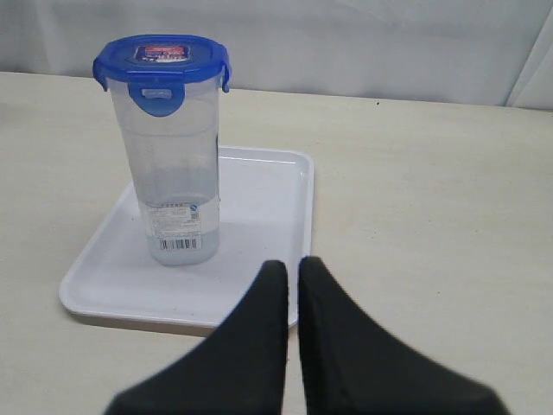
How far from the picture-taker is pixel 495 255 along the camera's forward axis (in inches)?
16.47

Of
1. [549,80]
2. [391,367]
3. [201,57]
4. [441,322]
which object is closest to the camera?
[391,367]

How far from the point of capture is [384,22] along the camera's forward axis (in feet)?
2.17

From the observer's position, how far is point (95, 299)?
0.35 meters

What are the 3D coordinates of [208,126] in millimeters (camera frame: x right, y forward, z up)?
(-48, 306, 46)

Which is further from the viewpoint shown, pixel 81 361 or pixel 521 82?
pixel 521 82

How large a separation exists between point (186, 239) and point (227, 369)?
0.31 m

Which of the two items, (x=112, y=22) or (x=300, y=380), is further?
(x=112, y=22)

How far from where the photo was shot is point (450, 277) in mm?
392

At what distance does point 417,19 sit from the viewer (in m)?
0.65

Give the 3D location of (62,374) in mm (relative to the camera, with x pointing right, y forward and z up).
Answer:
(-148, 299, -128)

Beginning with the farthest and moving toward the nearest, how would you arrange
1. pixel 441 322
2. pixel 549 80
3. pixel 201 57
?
pixel 549 80
pixel 441 322
pixel 201 57

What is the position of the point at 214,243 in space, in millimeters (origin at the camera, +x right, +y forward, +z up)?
(-56, 393, -48)

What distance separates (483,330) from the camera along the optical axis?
345 millimetres

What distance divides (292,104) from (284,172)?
0.699 feet

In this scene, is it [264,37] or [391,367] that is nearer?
[391,367]

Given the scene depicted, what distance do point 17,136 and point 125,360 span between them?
0.39 meters

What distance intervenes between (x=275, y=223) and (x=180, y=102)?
0.19 meters

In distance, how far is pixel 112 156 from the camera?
1.748ft

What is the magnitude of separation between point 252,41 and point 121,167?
317 mm

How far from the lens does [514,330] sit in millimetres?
347

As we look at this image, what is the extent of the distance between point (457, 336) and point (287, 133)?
1.170 feet

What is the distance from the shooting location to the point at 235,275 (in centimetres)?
37.9
